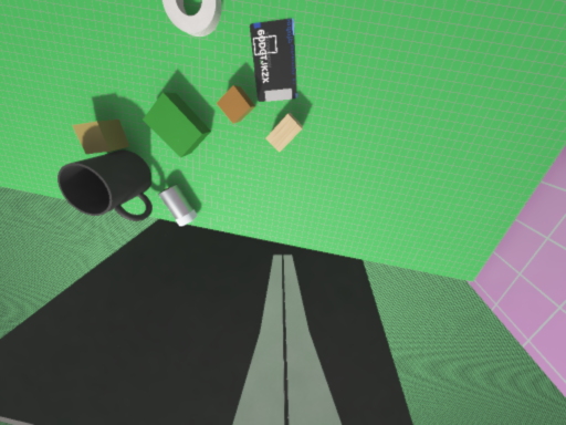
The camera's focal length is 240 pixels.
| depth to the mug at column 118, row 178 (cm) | 32.4 |
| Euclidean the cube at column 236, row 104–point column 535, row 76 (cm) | 35.5 |
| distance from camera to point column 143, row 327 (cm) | 59.4 |
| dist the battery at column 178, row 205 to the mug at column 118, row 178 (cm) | 8.5 |
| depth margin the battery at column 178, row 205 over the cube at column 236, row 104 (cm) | 7.5 |
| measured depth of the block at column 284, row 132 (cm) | 30.4 |
